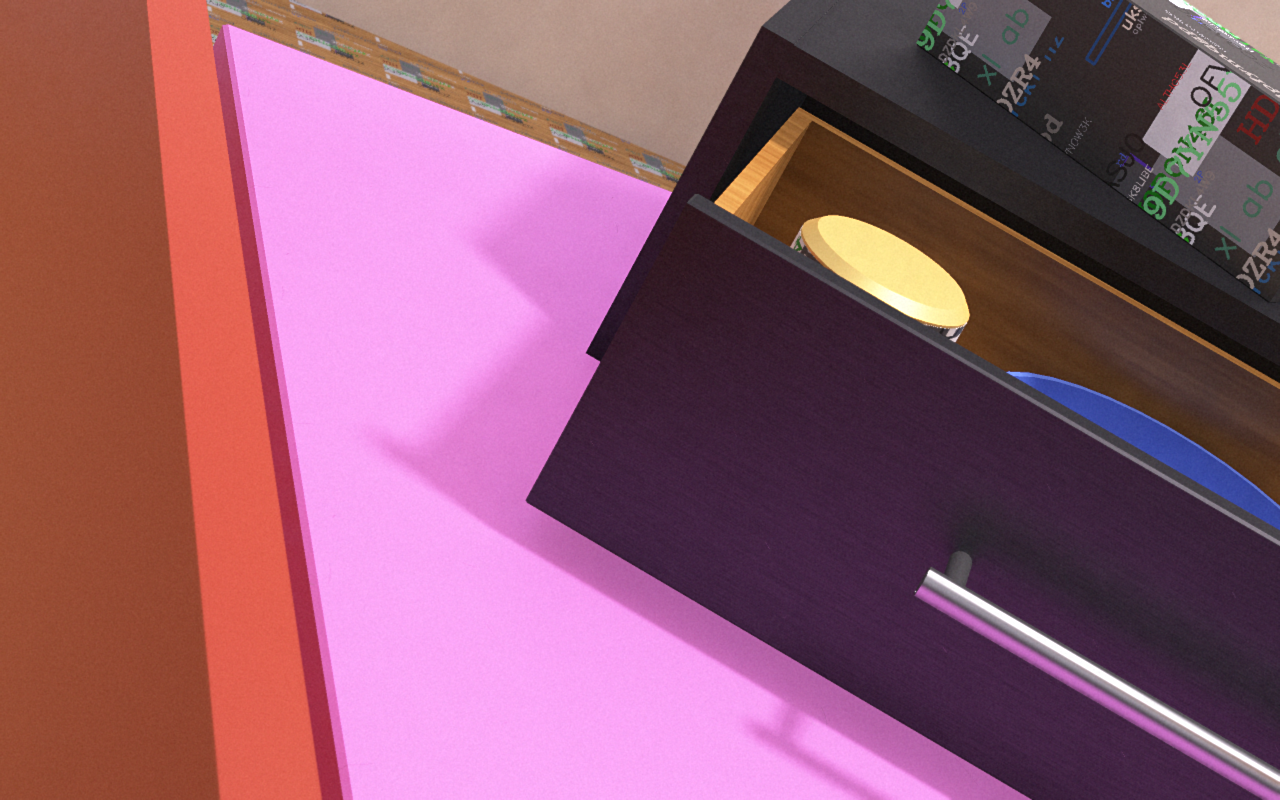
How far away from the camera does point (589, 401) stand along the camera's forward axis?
0.84m

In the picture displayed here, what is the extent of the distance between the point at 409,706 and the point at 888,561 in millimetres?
179

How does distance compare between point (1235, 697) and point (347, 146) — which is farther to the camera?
point (347, 146)

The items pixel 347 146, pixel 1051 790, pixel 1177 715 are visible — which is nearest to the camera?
pixel 1177 715

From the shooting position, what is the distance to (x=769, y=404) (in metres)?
0.82

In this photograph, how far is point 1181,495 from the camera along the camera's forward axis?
799 millimetres

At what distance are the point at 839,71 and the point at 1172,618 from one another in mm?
272

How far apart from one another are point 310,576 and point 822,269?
0.19 m

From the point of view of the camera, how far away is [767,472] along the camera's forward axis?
0.83 meters

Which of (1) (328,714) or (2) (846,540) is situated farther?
(2) (846,540)

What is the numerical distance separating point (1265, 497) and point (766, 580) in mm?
275

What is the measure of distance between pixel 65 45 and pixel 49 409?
219mm

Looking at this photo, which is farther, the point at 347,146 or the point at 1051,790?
the point at 347,146

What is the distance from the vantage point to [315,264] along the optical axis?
0.98m

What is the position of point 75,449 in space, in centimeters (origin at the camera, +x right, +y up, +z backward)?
(-14.5, -1.3, -63.5)

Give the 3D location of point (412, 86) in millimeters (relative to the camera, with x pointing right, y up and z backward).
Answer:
(-369, 509, -4016)

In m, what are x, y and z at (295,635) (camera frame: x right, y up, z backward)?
(-0.068, -0.046, -0.488)

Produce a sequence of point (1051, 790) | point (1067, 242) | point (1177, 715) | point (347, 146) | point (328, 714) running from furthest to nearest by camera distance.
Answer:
1. point (347, 146)
2. point (1067, 242)
3. point (1051, 790)
4. point (1177, 715)
5. point (328, 714)

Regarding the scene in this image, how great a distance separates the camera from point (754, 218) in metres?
1.04

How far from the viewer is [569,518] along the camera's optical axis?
854 mm

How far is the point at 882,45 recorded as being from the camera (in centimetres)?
103.7

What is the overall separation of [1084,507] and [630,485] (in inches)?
6.02

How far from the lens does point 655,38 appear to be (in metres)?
4.21
